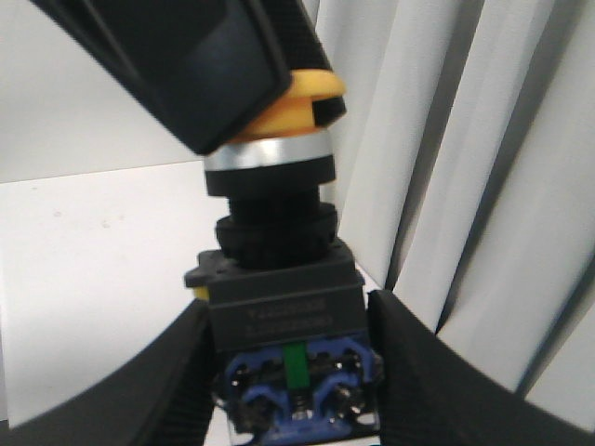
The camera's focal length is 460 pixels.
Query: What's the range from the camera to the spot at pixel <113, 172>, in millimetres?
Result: 835 millimetres.
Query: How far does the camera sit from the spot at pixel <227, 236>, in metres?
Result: 0.100 metres.
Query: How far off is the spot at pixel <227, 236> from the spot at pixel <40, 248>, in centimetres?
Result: 65.3 centimetres.
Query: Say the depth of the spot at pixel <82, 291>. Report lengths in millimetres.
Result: 601 millimetres.
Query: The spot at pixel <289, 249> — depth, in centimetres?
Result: 9.7 centimetres.
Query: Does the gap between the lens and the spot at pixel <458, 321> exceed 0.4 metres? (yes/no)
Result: Yes.
